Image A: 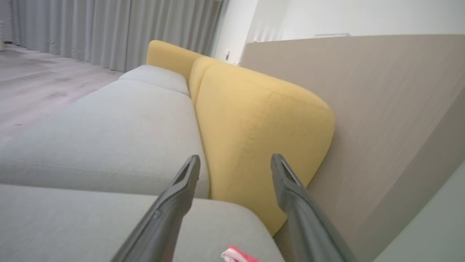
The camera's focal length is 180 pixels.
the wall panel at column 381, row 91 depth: 0.474 metres
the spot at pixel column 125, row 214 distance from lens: 0.322 metres
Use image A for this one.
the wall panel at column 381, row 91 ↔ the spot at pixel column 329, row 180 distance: 0.292 metres
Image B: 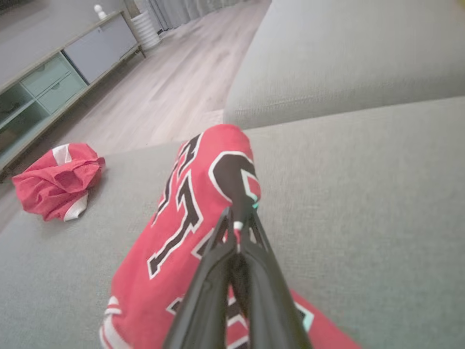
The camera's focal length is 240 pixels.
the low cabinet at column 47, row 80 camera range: 1.870 metres
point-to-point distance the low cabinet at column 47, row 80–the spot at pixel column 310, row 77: 2.165 metres
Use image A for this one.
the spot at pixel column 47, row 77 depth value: 1.739 metres
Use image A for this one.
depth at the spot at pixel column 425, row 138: 0.374 metres
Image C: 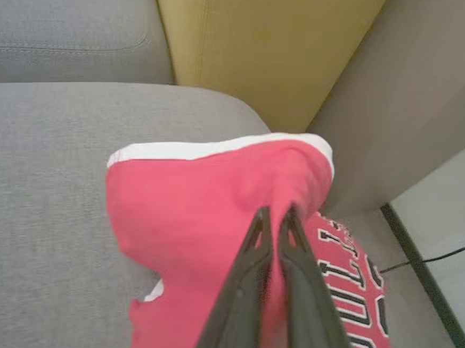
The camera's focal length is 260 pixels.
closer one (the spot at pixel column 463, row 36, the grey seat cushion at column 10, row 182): the grey seat cushion at column 10, row 182
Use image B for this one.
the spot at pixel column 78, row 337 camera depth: 0.240 metres
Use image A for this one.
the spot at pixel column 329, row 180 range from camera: 0.570 metres
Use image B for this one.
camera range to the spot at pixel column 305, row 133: 0.345 metres
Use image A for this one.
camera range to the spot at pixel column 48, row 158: 0.419 metres
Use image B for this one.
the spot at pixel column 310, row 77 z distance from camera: 0.498 metres
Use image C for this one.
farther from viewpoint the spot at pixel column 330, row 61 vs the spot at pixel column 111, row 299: the spot at pixel column 330, row 61
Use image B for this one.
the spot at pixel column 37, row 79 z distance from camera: 1.808 metres
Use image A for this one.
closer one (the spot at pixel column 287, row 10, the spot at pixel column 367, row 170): the spot at pixel column 367, row 170
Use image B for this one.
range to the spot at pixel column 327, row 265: 0.196 metres
